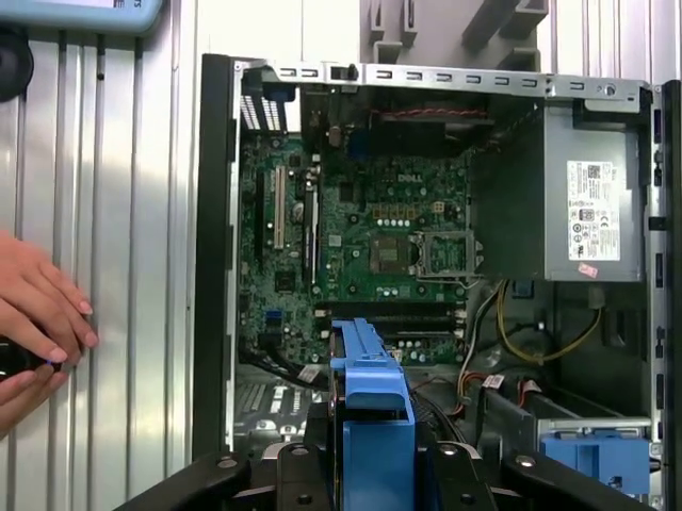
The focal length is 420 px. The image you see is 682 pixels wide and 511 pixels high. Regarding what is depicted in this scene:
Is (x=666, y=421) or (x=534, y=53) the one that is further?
(x=534, y=53)

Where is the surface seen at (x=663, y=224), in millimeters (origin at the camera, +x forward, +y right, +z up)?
(320, 249, 28)

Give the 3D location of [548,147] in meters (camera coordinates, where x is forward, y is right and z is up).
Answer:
(0.327, 0.163, 0.088)

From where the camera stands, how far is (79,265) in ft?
1.48

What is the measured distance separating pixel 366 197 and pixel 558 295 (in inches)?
9.57

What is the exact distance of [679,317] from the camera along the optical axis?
0.32m

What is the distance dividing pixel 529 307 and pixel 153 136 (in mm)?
459

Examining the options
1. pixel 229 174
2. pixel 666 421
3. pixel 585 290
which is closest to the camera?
pixel 229 174

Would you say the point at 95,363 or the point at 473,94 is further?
the point at 95,363

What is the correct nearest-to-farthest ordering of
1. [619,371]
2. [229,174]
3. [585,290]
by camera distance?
[229,174], [619,371], [585,290]

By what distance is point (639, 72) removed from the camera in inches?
19.95

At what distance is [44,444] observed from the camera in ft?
1.45

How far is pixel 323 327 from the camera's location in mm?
436

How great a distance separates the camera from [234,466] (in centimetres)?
10.6

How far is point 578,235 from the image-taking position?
12.82 inches

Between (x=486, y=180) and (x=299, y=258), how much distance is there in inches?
8.22

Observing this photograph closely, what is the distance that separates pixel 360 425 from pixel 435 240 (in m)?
0.36

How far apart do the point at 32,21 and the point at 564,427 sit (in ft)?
2.03

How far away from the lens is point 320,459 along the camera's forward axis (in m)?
0.11

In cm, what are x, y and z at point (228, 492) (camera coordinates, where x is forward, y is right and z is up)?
(10.2, -2.7, -5.6)

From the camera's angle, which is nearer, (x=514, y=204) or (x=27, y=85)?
(x=514, y=204)

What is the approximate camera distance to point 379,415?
5.02 inches

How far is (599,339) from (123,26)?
0.56 meters
